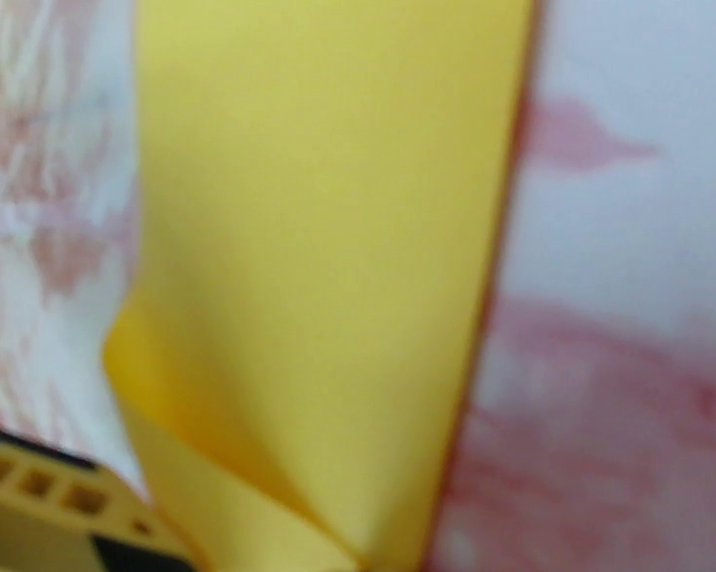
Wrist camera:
**Question:** Quick one: pixel <461, 351> or pixel <301, 380>, which is farther out from the camera? Reply in plain English.
**Answer:** Seen from the camera, of pixel <301, 380> and pixel <461, 351> the further one is pixel <301, 380>.

**Question:** So is pixel <451, 332> further from the camera than 2 inches, would you say? True or false?
**Answer:** True.

**Question:** What distance is there between pixel <508, 113> and pixel <296, 85>? Report lengths in inches. Reply in plain English.
**Answer:** Measured point to point, pixel <508, 113> and pixel <296, 85> are 1.4 inches apart.

**Question:** What is the direct line distance between pixel <301, 380> and pixel <461, 351>? Report lengths in inches. Reply in plain English.
**Answer:** The straight-line distance between pixel <301, 380> and pixel <461, 351> is 1.3 inches.

**Question:** Which has the larger depth value, pixel <508, 113> or pixel <185, 400>? Reply in plain English.
**Answer:** Of pixel <508, 113> and pixel <185, 400>, the camera is farther from pixel <185, 400>.

